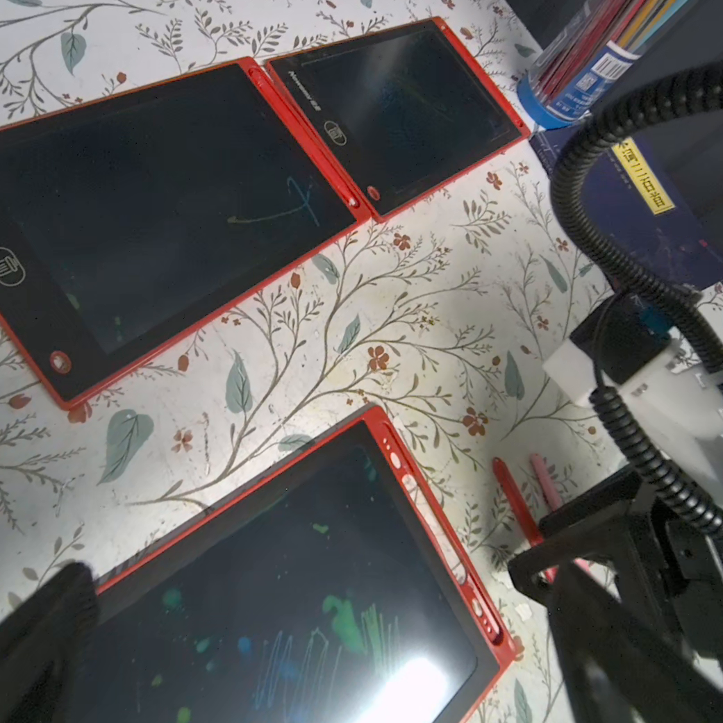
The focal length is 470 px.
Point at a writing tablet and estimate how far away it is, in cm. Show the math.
Pixel: (118, 212)
Edges: (78, 107), (212, 314)
Size in pixels = √((212 - 78)² + (314 - 107)²) = 247 px
Physical size ≈ 14.1 cm
Depth = focal length · physical size / size in pixels = 470 · 14.1 / 247 = 26.8 cm
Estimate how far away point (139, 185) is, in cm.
26.9
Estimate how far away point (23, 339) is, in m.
0.216
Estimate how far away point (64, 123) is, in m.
0.266
